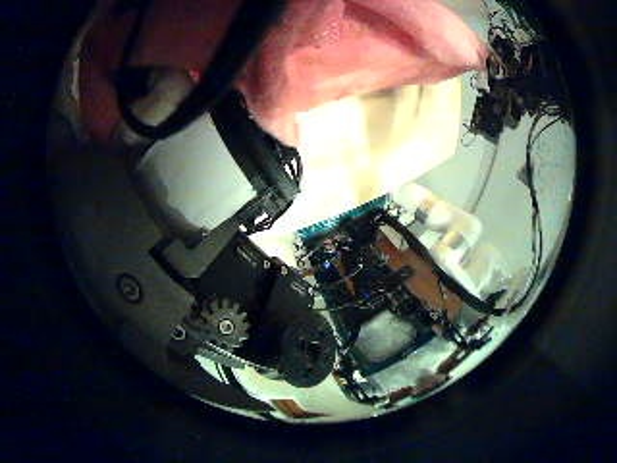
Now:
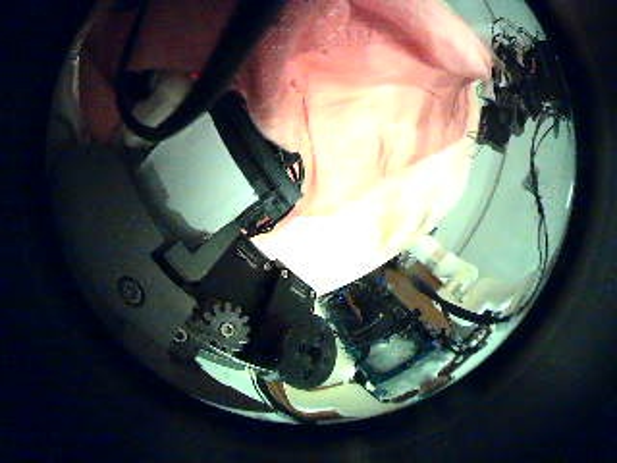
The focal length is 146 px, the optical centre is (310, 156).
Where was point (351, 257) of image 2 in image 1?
[316, 173]
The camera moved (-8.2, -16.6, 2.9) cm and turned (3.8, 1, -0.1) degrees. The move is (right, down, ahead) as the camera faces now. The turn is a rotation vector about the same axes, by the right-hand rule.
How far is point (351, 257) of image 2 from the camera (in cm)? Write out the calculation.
In image 1: (316, 173)
Lens distortion: too large to triangulate
Estimated depth ≈ 27.1 cm
